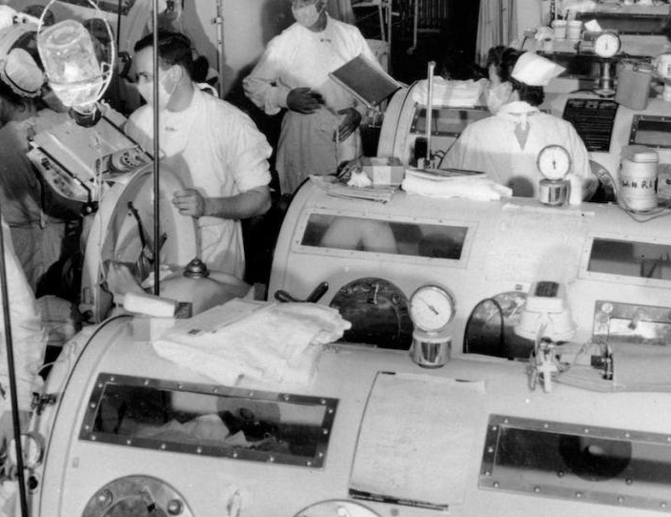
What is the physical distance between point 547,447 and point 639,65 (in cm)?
393

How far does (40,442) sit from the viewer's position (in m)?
3.19

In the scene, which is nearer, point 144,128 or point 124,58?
point 144,128

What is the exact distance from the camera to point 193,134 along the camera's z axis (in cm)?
519

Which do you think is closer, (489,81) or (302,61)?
(489,81)

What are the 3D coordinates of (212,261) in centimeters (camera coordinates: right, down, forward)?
(-49, 1, 520)

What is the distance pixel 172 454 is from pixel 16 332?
1.01 meters

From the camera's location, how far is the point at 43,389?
3.30 m

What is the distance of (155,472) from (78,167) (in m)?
1.97

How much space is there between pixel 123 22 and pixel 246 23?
2.64 meters

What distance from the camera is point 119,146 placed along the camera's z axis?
487cm

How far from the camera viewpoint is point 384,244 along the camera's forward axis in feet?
15.1

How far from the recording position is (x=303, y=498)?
3.03 metres

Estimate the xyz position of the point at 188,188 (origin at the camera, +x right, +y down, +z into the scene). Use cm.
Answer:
(-55, -26, 486)

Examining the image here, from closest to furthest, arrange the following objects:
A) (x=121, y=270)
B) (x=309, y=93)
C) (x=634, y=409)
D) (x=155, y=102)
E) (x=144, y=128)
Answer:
1. (x=634, y=409)
2. (x=155, y=102)
3. (x=121, y=270)
4. (x=144, y=128)
5. (x=309, y=93)

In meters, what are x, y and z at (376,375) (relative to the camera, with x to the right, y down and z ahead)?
(0.10, 0.29, 3.24)

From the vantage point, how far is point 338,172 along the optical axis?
16.4 feet

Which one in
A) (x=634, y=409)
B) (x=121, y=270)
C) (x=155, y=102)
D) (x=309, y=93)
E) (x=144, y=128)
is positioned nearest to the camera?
(x=634, y=409)

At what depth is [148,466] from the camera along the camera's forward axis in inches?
123

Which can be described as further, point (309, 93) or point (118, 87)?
point (118, 87)

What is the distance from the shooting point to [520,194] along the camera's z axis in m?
5.40

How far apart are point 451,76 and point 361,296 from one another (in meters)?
2.91

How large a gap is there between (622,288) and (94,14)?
401 cm
